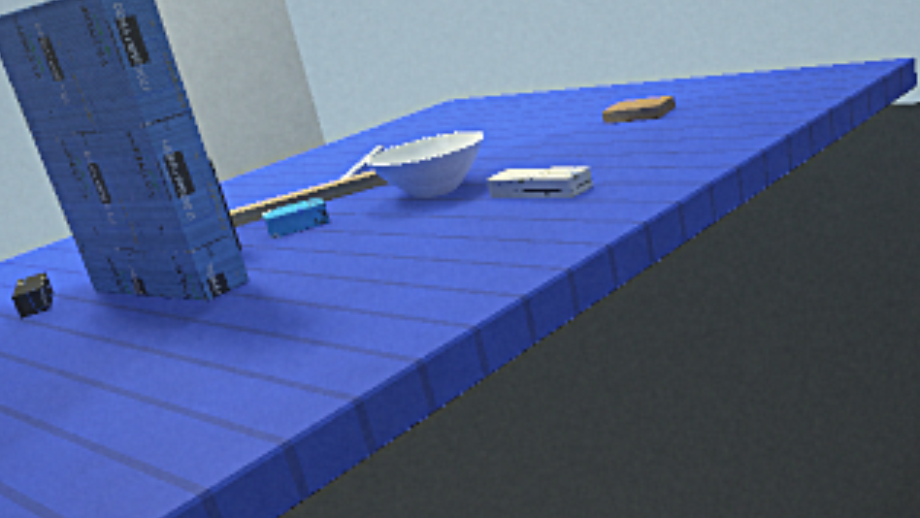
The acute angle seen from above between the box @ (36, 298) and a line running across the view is 69 deg.
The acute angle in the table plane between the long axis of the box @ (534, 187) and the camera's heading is 43 deg.
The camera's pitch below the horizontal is 17 deg.
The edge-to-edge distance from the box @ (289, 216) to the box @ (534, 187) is 13.9 centimetres.
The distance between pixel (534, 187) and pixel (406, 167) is 11.2 centimetres.
